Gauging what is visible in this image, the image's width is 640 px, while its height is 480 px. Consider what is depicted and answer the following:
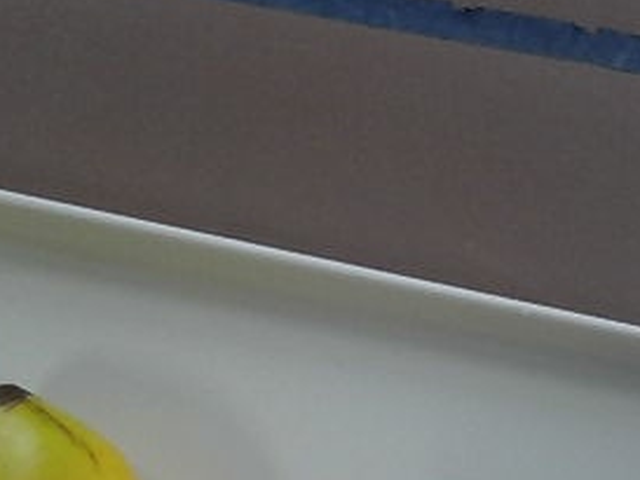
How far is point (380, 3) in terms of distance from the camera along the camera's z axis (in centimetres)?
26.2

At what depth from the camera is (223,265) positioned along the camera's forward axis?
9.34 inches

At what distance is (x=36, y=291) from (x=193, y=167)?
44 mm

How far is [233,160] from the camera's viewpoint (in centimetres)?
24.8

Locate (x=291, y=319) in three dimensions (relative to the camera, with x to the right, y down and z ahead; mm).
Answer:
(-6, 18, 239)

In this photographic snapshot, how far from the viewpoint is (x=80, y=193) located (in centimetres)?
24.2

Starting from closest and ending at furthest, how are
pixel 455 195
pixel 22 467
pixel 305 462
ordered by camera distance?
pixel 22 467 < pixel 305 462 < pixel 455 195

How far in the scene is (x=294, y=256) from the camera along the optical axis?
237 mm

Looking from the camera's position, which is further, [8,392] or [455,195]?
[455,195]

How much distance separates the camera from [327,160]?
0.822ft

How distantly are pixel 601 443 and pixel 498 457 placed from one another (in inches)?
0.95

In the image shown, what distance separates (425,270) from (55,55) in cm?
9.6

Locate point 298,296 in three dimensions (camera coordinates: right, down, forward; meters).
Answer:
(-0.005, 0.012, 0.239)

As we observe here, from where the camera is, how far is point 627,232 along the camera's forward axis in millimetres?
256

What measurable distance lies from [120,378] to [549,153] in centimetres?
11.2

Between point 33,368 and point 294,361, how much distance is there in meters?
0.055

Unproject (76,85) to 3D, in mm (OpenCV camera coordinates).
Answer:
(-54, -34, 248)

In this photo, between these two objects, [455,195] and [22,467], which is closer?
[22,467]

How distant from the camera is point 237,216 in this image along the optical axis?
245mm

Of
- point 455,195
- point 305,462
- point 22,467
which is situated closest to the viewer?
point 22,467

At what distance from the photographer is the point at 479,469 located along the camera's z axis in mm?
236

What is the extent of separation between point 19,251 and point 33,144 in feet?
0.082
